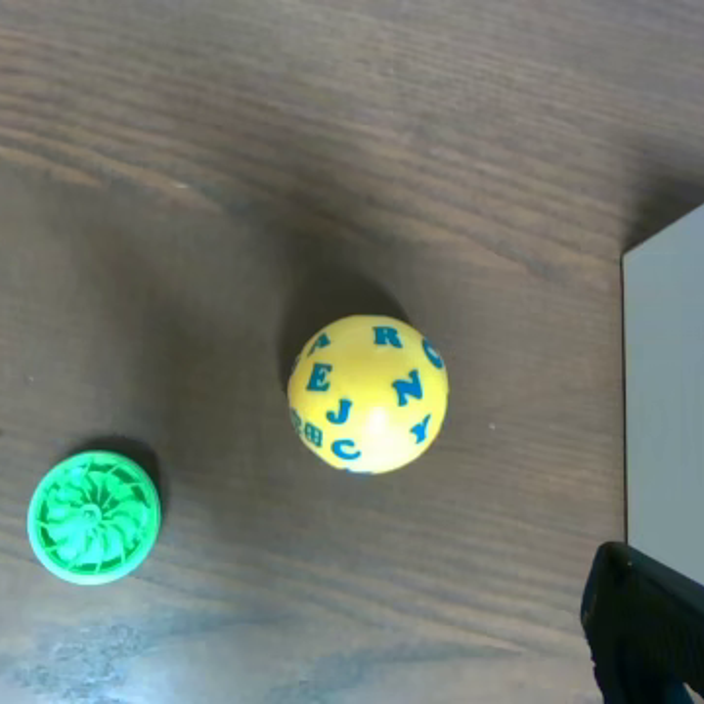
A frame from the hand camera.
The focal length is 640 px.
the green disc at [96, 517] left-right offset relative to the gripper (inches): 2.7 to the left
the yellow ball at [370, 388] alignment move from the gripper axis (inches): 1.5 to the right, 1.7 down
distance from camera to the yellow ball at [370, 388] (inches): 9.3
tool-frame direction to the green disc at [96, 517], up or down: down
